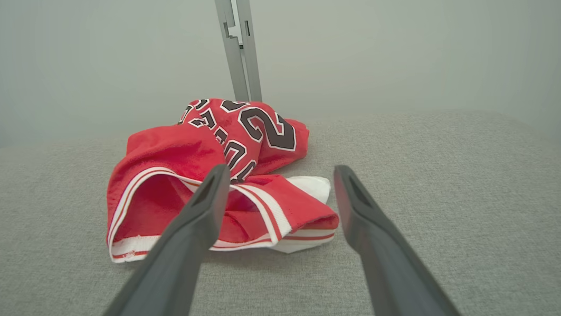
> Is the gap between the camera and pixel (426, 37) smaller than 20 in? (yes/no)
No.
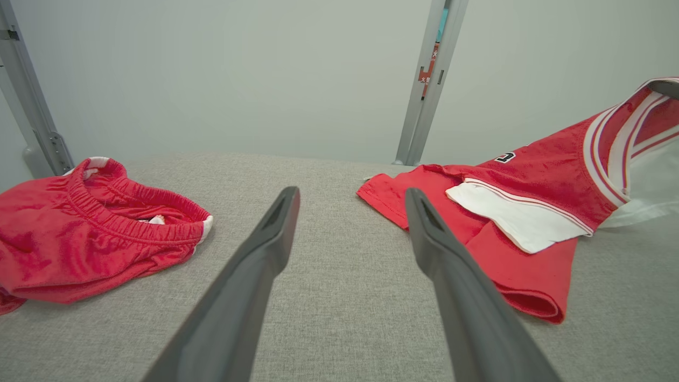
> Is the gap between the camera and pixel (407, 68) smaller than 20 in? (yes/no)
No.
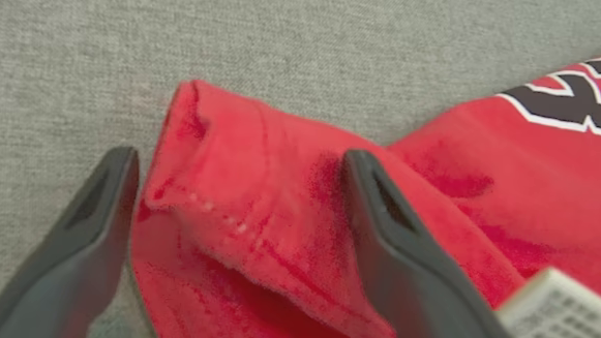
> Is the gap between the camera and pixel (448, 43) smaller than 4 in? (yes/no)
No.
